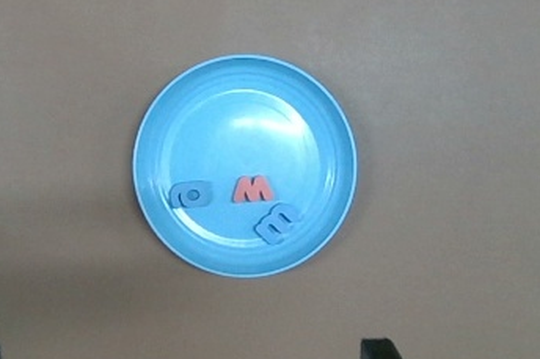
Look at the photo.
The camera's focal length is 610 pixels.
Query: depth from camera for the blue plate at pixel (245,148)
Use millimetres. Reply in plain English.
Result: Measured from the camera, the blue plate at pixel (245,148) is 559 mm away.
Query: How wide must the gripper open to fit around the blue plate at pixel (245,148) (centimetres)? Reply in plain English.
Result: The real-world width of the blue plate at pixel (245,148) is close to 19.7 cm.
